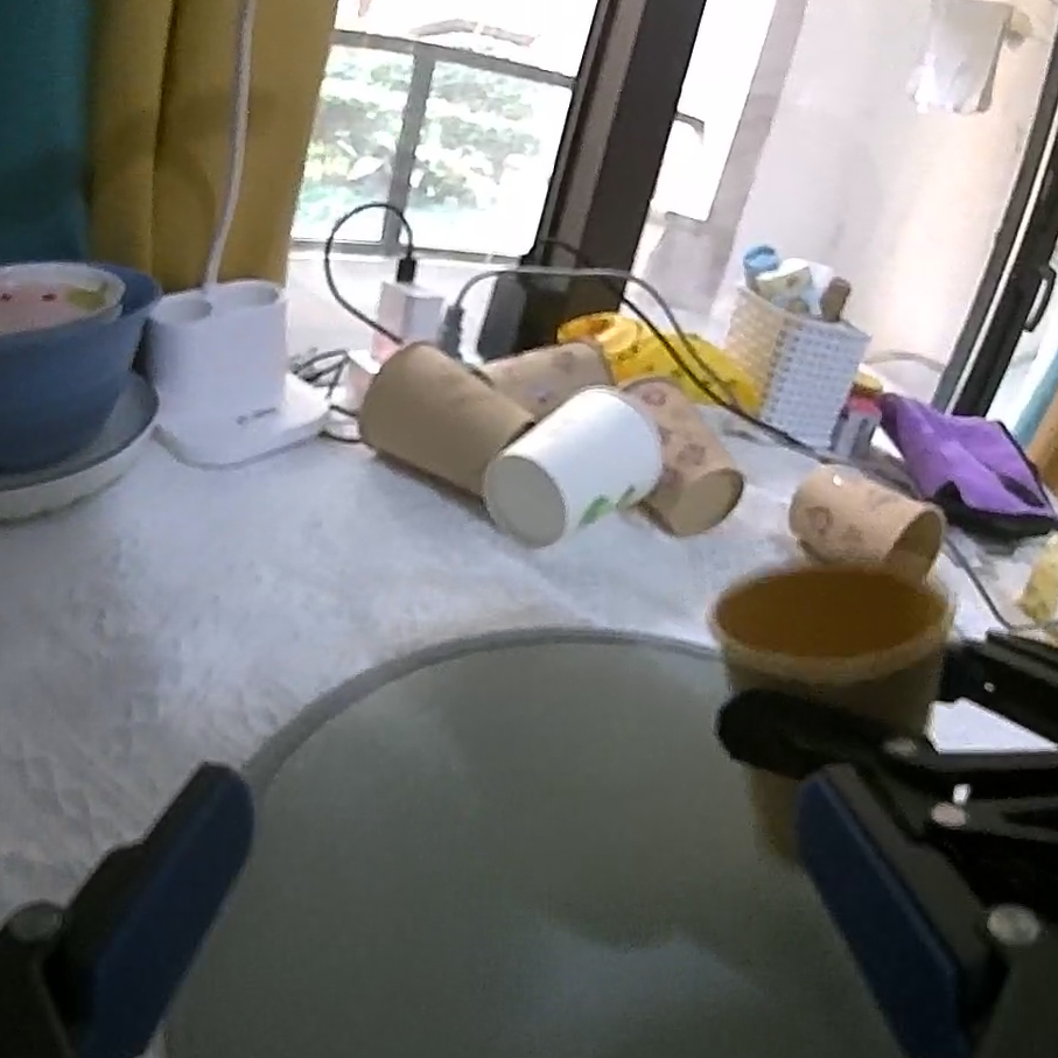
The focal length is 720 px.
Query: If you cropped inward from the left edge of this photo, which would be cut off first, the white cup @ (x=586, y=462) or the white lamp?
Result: The white lamp.
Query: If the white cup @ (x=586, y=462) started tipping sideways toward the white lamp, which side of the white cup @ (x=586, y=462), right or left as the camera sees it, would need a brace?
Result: Left.
